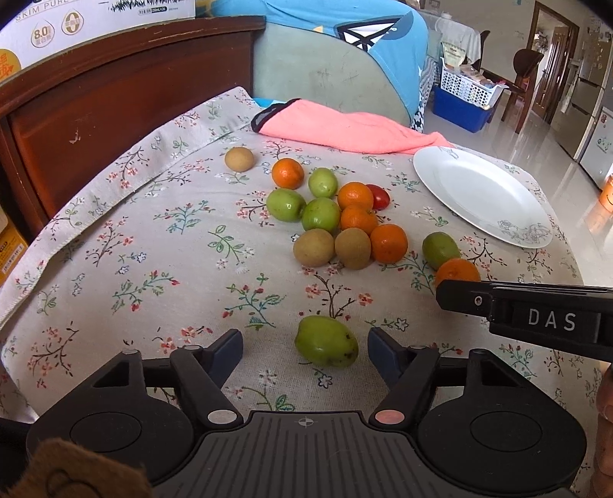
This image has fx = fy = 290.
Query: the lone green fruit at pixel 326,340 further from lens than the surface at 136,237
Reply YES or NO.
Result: NO
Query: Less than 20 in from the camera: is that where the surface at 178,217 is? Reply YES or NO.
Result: YES
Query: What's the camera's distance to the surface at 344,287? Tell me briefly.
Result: Roughly 7.8 in from the viewpoint.
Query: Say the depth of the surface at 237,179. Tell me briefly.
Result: 10.9 in from the camera.
